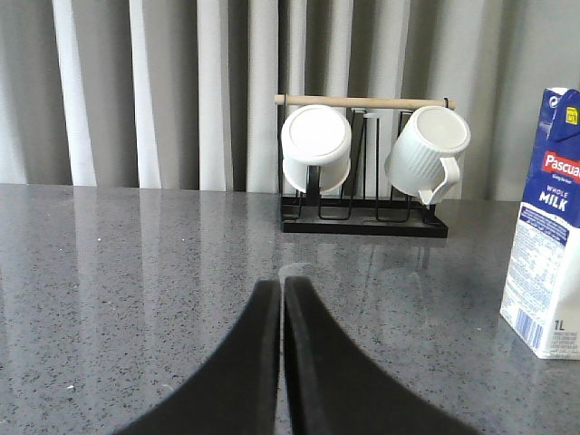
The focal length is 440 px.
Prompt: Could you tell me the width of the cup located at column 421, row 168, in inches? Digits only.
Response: 3.2

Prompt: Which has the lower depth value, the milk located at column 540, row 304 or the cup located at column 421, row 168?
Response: milk

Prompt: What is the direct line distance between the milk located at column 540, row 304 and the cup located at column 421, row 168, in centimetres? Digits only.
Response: 23.3

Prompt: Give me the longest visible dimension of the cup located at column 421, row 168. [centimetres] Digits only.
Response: 11.7

